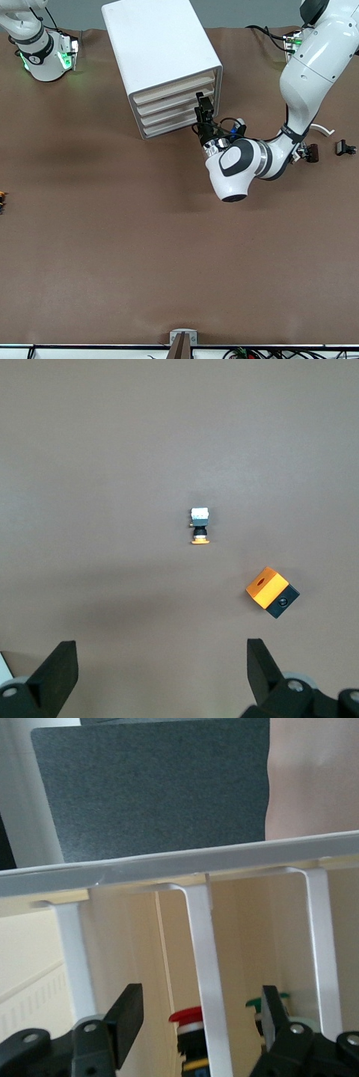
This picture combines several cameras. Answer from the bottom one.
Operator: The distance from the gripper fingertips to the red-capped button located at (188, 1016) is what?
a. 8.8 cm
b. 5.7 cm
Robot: a.
